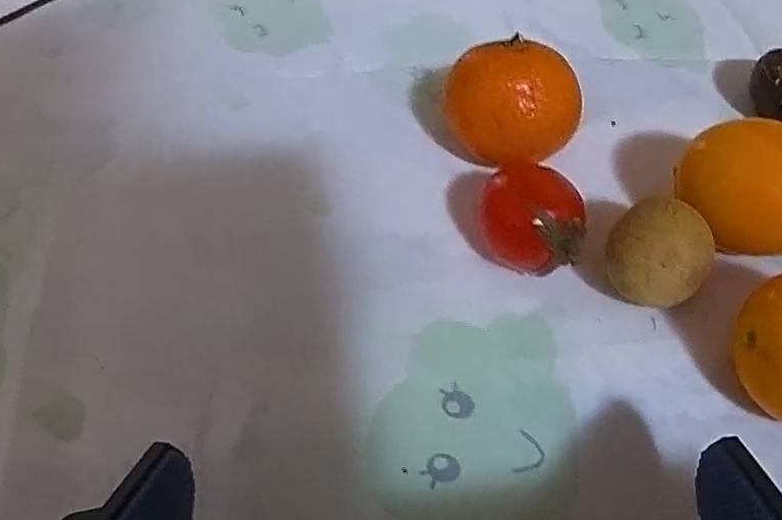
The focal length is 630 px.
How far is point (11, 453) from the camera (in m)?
0.126
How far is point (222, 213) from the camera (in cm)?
17.1
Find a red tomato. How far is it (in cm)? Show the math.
Position in the image: (531, 213)
Endpoints: (531, 164), (531, 272)
Span in the image = 272 - 164 = 108 px
Actual span: about 2.6 cm
Depth = focal length * actual span / span in the image = 630 * 2.6 / 108 = 15.2 cm
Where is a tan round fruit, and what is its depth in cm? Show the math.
Position in the image: (661, 245)
Endpoints: (660, 198), (660, 307)
Span in the image = 307 - 198 = 109 px
Actual span: about 2.6 cm
Depth = focal length * actual span / span in the image = 630 * 2.6 / 109 = 15.0 cm
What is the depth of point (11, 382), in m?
0.137
